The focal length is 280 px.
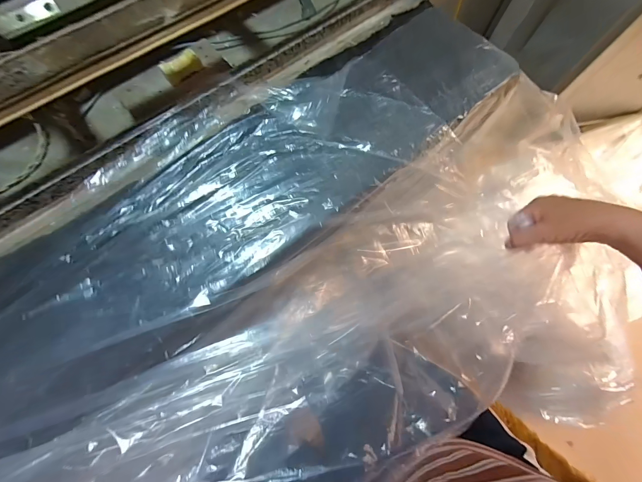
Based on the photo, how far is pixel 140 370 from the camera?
290 mm

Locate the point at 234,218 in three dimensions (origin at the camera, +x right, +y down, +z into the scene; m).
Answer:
(-0.105, -0.027, 0.332)

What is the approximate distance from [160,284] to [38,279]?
0.127 metres

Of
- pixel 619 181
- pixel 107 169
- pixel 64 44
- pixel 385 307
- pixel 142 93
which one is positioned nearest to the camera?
pixel 64 44

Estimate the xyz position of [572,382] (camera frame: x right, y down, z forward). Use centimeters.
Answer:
(57.9, 32.6, 63.8)

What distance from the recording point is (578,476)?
447 mm

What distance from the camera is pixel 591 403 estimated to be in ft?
2.060

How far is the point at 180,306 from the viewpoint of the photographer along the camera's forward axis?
0.295m

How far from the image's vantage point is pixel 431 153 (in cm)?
36.9

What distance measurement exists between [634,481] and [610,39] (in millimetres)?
1215

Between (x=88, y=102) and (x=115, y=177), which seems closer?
(x=115, y=177)

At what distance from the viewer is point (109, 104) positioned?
15.02 inches

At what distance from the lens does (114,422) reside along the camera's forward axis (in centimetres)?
28.3

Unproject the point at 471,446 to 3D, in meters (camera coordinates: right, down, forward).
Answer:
(0.148, 0.202, 0.273)

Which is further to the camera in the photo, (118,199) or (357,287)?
(357,287)

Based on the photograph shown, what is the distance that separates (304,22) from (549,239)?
18.85 inches

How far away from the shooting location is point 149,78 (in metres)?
0.375

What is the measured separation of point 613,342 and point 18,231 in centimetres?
110.5

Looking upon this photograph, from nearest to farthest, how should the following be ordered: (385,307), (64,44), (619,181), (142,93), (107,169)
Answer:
(64,44)
(107,169)
(142,93)
(385,307)
(619,181)

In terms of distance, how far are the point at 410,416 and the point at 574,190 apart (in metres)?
0.754

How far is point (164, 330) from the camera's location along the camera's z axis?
286 millimetres

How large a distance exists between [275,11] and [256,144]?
0.829 ft
